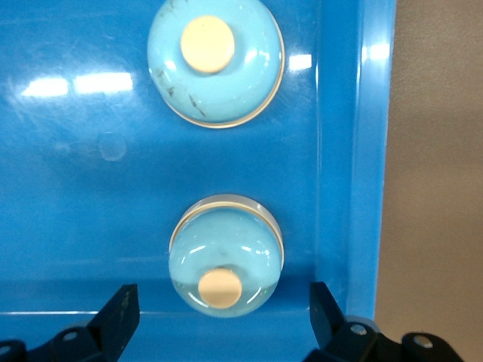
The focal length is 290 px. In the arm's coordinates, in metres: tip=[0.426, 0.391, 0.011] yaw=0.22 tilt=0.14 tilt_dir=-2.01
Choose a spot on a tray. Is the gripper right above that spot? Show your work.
Tray: at (103, 169)
Spot straight below the gripper: (223, 288)
Error right in the picture ≈ -0.069 m
Error up in the picture ≈ 0.066 m
Picture right, in the arm's axes = (cos(yaw), sin(yaw)) = (cos(0.22), sin(0.22)) = (0.976, 0.218)
Picture up, in the arm's axes = (-sin(yaw), cos(yaw)) = (-0.218, 0.976)
Move = error right · picture right + error up · picture up = -0.069 · (0.976, 0.218) + 0.066 · (-0.218, 0.976) = (-0.082, 0.049) m
Goal = tip + move = (0.426, 0.391) + (-0.082, 0.049) = (0.344, 0.440) m
Distance to move = √((-0.082)² + 0.049²) = 0.096 m
Lined up (within 0.02 m)? 0.096 ≥ 0.02, so no
